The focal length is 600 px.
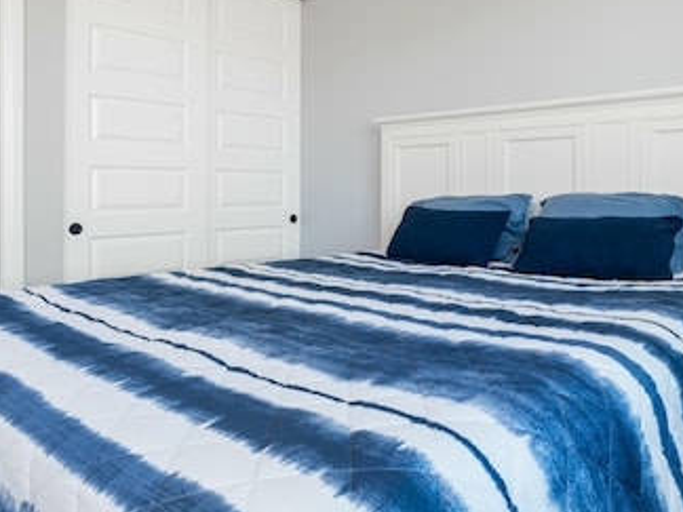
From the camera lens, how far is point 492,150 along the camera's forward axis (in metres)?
2.70

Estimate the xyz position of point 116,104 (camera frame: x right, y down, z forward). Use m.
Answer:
(-1.05, -0.74, 3.02)

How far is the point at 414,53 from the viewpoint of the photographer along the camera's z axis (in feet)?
10.1

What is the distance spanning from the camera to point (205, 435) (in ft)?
2.61

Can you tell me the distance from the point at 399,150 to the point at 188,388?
7.67 feet

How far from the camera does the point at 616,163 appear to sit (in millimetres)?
2267

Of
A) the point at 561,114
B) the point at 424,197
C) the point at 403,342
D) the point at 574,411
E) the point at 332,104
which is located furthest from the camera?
the point at 332,104

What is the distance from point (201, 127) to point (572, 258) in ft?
7.09

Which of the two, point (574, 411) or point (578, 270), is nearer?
point (574, 411)

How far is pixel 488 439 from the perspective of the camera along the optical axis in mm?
740

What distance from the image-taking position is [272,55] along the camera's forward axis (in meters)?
3.60

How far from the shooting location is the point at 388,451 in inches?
27.5

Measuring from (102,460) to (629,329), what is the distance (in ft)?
3.14

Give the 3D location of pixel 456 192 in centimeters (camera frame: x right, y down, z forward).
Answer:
(57, -31, 286)

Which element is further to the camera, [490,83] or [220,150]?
[220,150]

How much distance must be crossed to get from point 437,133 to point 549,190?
2.23 ft

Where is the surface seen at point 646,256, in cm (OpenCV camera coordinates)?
(99, 0, 182)

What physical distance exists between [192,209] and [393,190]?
1.07 m

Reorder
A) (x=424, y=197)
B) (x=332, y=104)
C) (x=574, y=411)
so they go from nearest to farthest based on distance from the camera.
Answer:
1. (x=574, y=411)
2. (x=424, y=197)
3. (x=332, y=104)

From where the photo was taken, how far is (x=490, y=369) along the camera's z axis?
37.9 inches

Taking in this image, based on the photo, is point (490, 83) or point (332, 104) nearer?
point (490, 83)

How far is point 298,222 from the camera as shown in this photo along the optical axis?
3851 mm

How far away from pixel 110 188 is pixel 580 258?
2209 mm
